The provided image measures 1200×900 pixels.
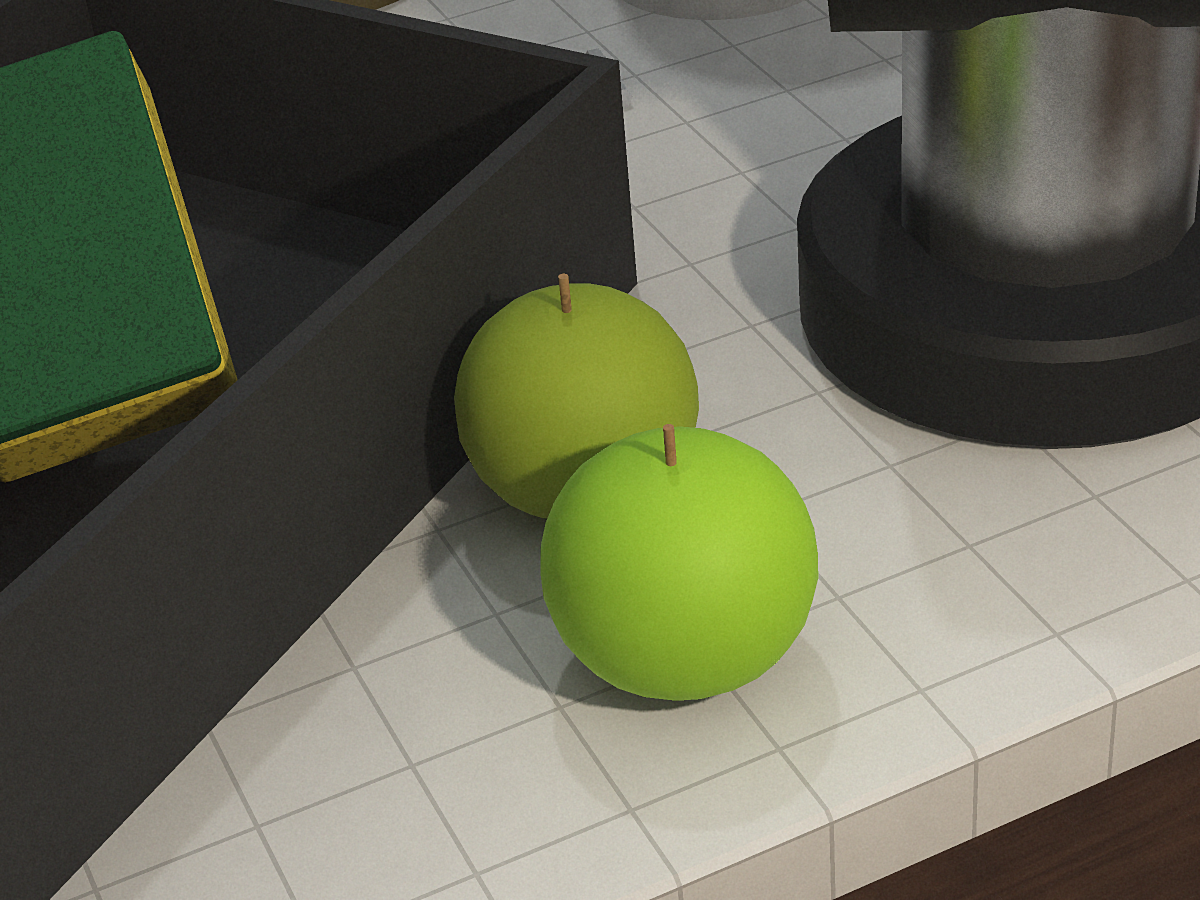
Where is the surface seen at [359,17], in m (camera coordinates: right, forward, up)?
(-0.071, 0.673, 0.127)

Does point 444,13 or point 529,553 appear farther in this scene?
point 444,13

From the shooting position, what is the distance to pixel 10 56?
0.707 meters

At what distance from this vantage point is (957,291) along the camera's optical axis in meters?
0.608

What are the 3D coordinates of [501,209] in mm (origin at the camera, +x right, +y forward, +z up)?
(-26, 605, 63)

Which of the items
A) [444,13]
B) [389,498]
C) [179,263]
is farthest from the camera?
[444,13]

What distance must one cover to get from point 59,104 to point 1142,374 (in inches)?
11.18

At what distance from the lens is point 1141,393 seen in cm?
59.3

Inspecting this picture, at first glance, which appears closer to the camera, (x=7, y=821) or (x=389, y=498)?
(x=7, y=821)

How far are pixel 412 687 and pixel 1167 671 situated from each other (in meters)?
0.180

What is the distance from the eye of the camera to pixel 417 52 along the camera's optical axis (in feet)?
2.194

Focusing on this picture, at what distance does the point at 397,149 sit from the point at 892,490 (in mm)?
197

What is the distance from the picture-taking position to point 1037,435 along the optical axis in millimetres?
601

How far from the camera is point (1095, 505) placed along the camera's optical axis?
0.588 meters

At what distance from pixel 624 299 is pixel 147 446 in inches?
5.78

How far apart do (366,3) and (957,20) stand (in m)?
0.329

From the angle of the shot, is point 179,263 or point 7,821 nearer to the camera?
point 7,821

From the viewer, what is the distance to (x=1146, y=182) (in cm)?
59.3

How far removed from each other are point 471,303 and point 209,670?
0.125 meters

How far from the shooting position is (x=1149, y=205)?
1.962 ft

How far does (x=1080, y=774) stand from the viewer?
1.789ft

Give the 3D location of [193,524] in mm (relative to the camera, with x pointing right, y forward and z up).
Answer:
(-92, 521, -17)

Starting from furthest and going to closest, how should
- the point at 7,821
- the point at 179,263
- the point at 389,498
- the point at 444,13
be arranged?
the point at 444,13
the point at 389,498
the point at 179,263
the point at 7,821
